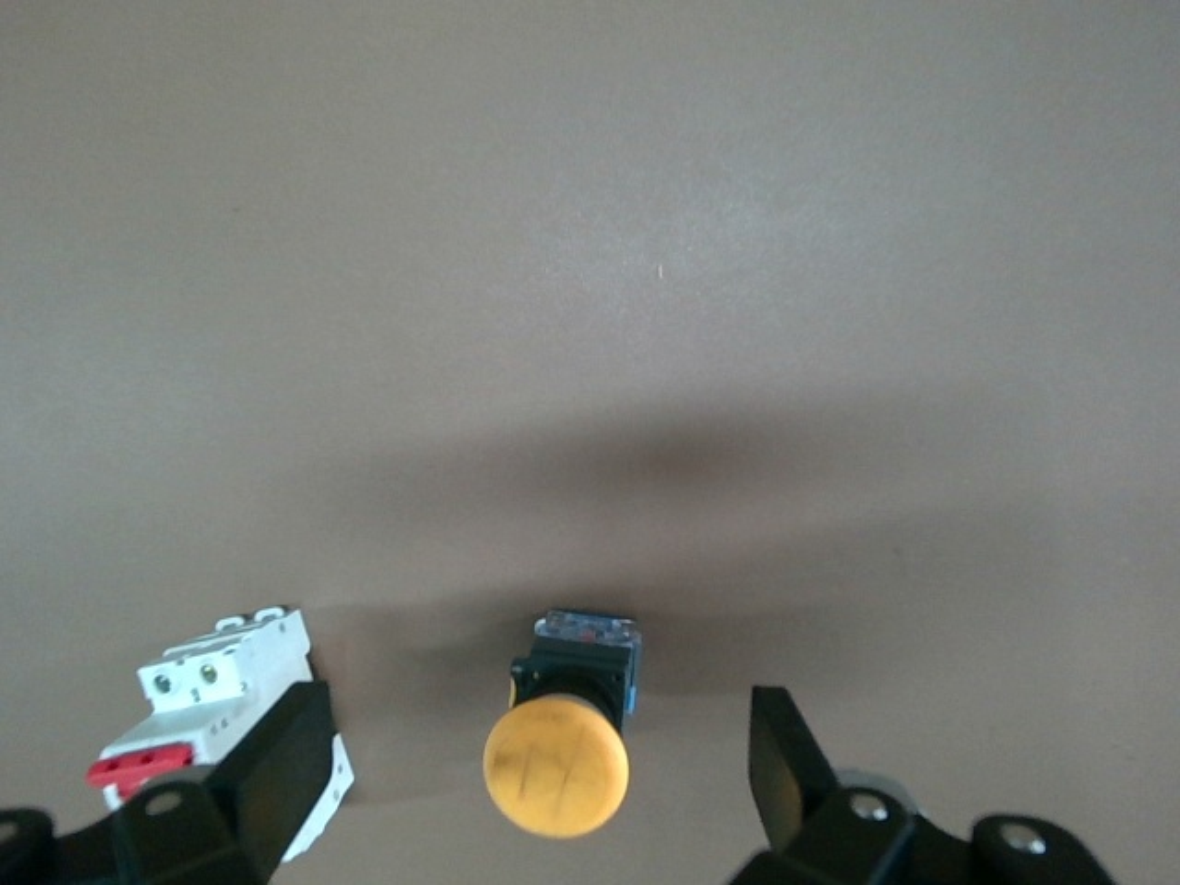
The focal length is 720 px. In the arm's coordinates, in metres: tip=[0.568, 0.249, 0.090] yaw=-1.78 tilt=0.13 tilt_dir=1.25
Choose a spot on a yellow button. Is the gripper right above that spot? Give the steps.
Yellow button: at (555, 771)
Where the gripper would land: (596, 583)
Gap right in the image ≈ -0.002 m
Gap up in the image ≈ -0.028 m
Image right, in the arm's axes = (cos(yaw), sin(yaw)) = (cos(-1.78), sin(-1.78)) = (-0.208, -0.978)
Image up, in the arm's axes = (-sin(yaw), cos(yaw)) = (0.978, -0.208)
Move = gap right × image right + gap up × image up = -0.002 × (-0.208, -0.978) + (-0.028) × (0.978, -0.208) = (-0.027, 0.008) m
Target = tip + move = (0.568, 0.249) + (-0.027, 0.008) = (0.541, 0.257) m
Distance to move = √((-0.027)² + 0.008²) = 0.028 m
Lined up (within 0.02 m)? 0.028 ≥ 0.02, so no
